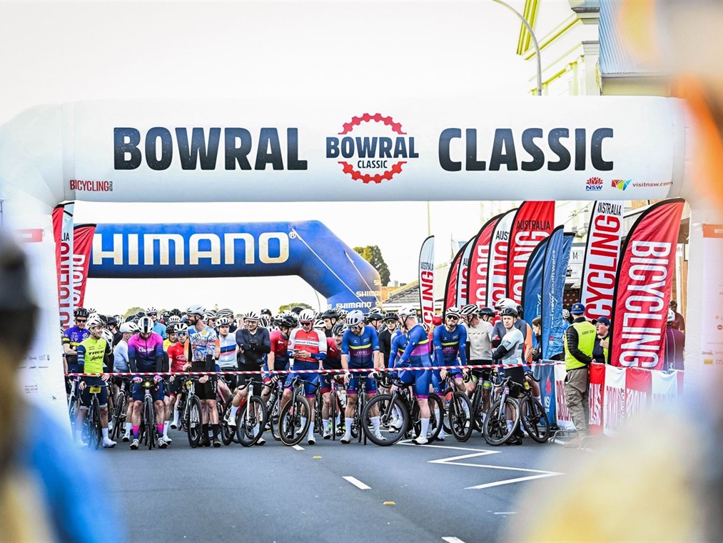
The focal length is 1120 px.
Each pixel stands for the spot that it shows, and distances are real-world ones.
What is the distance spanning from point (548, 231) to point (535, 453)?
18.3 feet

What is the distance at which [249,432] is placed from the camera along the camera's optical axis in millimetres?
16282

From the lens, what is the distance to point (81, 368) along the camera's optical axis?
52.9ft

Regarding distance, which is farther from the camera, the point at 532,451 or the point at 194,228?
the point at 194,228

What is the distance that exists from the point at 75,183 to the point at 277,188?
1.64 meters

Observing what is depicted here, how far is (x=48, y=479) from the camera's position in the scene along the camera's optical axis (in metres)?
1.21

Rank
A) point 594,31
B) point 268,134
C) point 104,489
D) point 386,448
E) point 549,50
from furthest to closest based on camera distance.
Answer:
point 549,50
point 386,448
point 268,134
point 594,31
point 104,489

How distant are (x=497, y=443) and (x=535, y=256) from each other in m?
3.39

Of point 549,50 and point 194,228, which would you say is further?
point 549,50

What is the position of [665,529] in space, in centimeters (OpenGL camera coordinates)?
(32, -27, -117)

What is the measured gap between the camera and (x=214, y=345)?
1749 cm

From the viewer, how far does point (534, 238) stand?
18.5 m

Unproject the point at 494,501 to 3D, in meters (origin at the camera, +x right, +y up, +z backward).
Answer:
(1.21, -2.09, -10.23)

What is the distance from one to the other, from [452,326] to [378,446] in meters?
2.25

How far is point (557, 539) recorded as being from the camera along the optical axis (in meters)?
1.20

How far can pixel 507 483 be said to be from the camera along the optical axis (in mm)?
11273

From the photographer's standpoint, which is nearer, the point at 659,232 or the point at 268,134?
the point at 268,134

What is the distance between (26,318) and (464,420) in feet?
50.9

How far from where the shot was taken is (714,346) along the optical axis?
4.57ft

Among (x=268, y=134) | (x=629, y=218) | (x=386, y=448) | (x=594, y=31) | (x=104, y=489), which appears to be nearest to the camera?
(x=104, y=489)

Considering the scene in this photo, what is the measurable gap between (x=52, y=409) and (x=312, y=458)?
13182mm

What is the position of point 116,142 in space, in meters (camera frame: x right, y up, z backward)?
(-1.98, 1.04, -9.07)

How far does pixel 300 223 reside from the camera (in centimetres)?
3269
